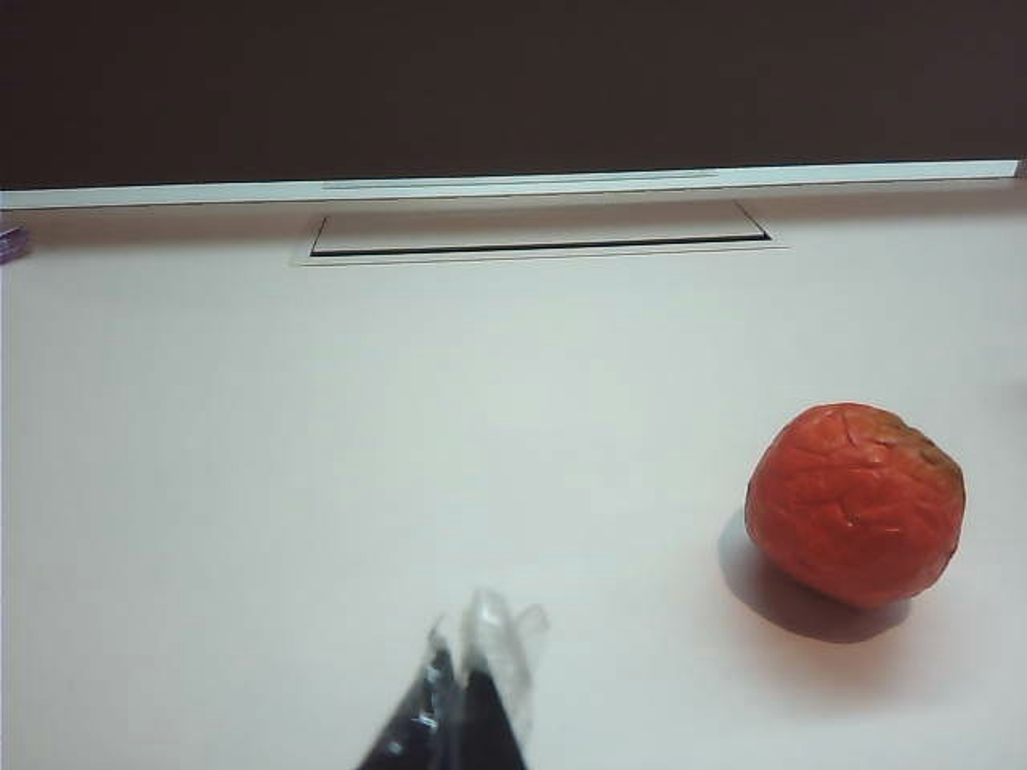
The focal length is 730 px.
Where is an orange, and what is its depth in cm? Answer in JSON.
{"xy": [854, 501], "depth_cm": 24.4}
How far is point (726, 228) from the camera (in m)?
0.62
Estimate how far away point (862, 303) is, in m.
0.50
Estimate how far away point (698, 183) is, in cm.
70.7
